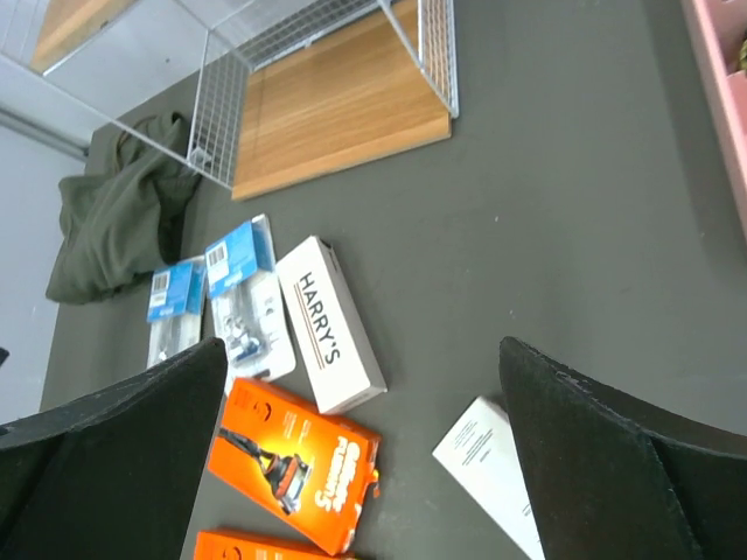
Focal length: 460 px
The estimated width of the white box @ [343, 370] is 6 centimeters.
The distance between the lens and the white box @ [343, 370] is 40 centimeters.
The z-distance from the camera to the dark cloth @ [123, 215] is 56 centimeters.
